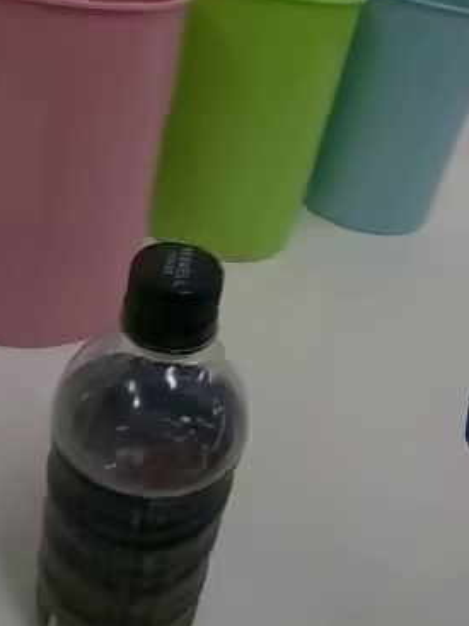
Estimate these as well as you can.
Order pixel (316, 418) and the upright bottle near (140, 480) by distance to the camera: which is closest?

The upright bottle near (140, 480)

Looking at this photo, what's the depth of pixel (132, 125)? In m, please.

0.368 m

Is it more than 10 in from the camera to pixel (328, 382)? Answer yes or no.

Yes

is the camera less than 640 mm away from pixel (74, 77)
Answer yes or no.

Yes

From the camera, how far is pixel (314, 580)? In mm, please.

339 mm

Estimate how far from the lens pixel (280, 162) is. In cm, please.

51.9 cm

